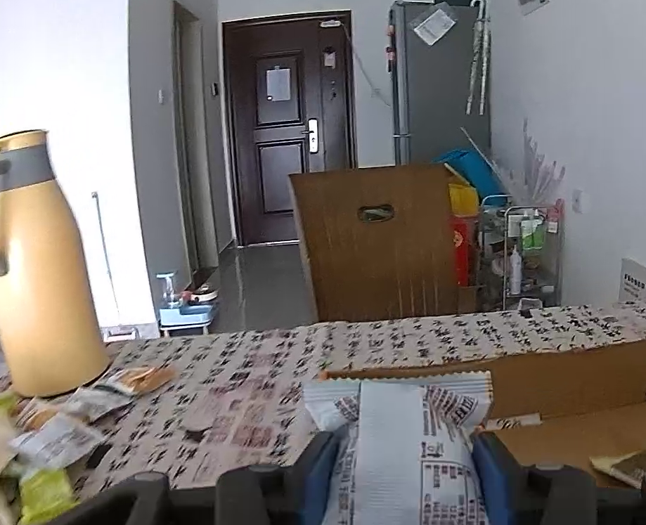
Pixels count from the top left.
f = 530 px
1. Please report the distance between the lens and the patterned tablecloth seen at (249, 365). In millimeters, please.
Maybe 615 millimeters.
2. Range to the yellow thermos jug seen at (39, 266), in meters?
It's about 0.552 meters away.
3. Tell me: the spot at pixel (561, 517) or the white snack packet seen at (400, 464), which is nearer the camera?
That's the spot at pixel (561, 517).
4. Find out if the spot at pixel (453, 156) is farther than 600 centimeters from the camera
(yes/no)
No.
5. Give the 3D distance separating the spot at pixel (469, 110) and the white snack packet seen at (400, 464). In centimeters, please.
Around 313.7 centimeters.
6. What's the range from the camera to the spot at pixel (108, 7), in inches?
It's roughly 95.5 inches from the lens.
